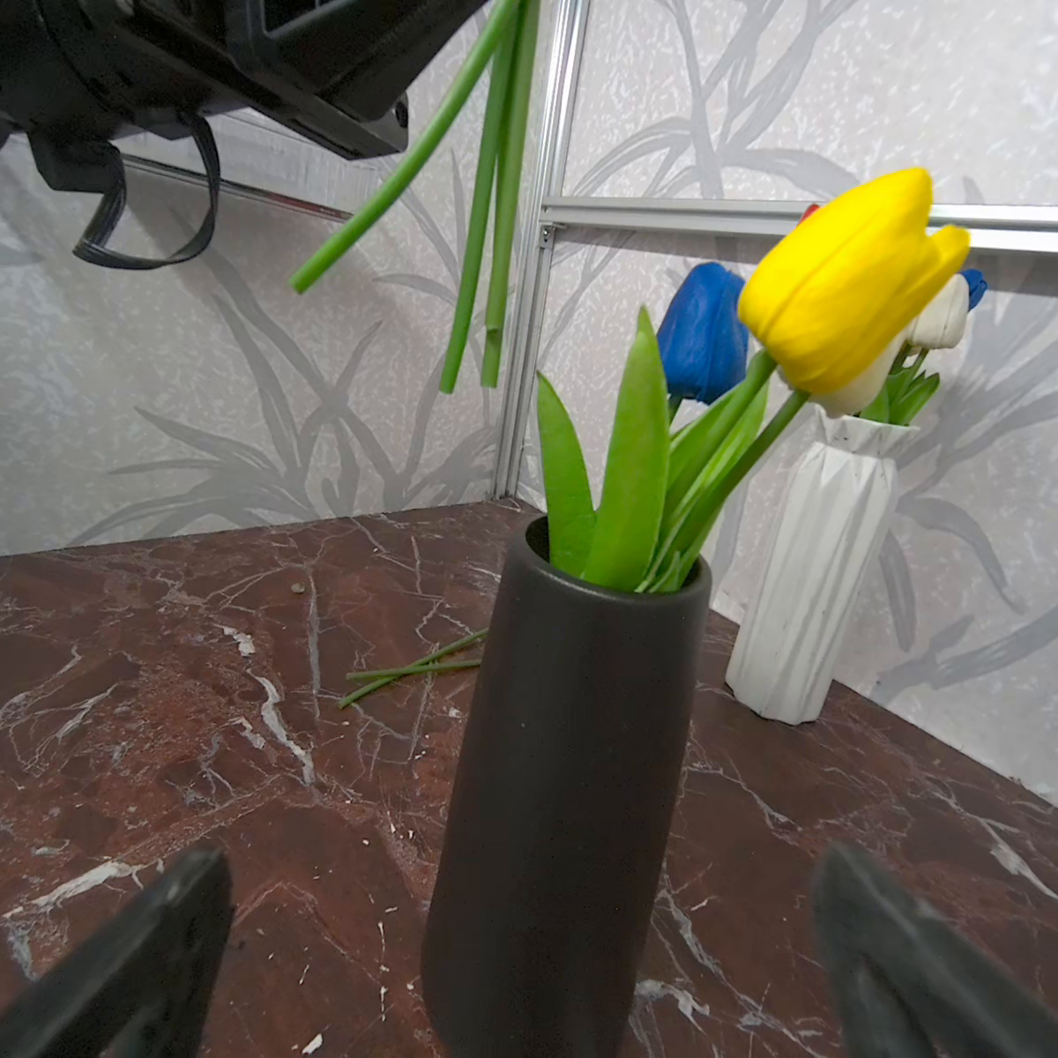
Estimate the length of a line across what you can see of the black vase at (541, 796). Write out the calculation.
True span ≈ 8.1 cm
Opposite edges: (454, 779), (669, 823)
Apparent span = √((669 − 454)² + (823 − 779)²) = 219 px
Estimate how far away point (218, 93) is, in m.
0.181
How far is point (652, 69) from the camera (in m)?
0.721
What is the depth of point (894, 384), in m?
0.427
